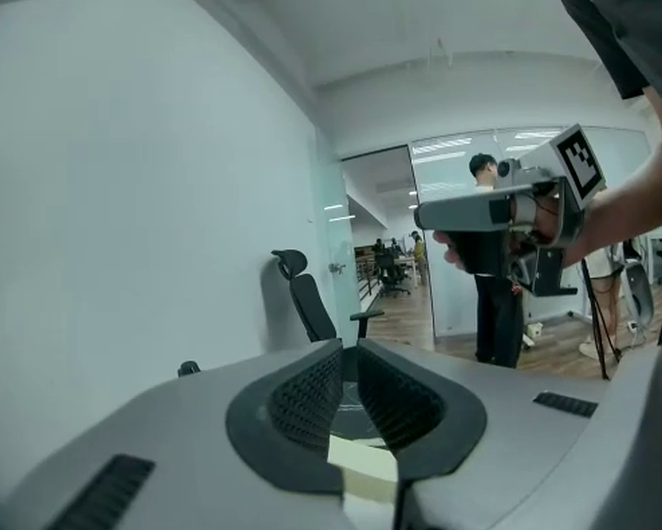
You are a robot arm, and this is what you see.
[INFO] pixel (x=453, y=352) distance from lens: 6.2 feet
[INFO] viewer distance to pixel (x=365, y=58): 6.0 feet
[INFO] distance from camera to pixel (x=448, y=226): 0.5 feet
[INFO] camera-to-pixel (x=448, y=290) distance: 7.2 feet
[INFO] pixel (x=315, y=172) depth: 6.4 feet
